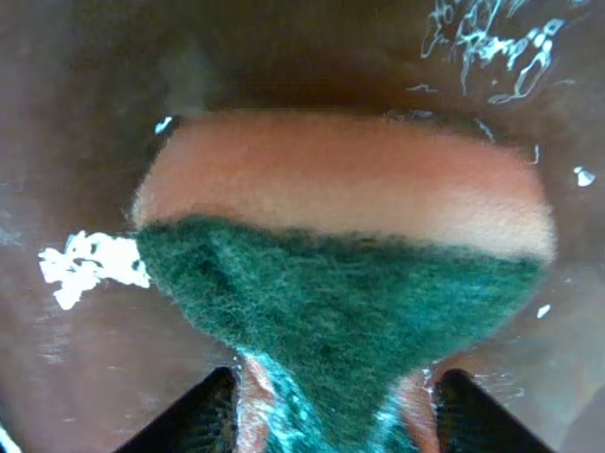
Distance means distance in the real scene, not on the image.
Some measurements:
Input: Give an estimate of the distance between the spot at pixel (572,375) and the spot at pixel (66,179).
Output: 11.0 centimeters
Input: Point to a sponge, then give the depth in centimeters. Don't guess: give "null" if it isn't shown.
Output: (344,218), 6.4 centimeters
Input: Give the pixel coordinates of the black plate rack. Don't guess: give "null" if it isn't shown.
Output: null
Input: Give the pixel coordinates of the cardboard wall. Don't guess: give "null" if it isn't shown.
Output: null
Input: What is the depth value of the spot at pixel (530,256)?
Output: 6.6 centimeters
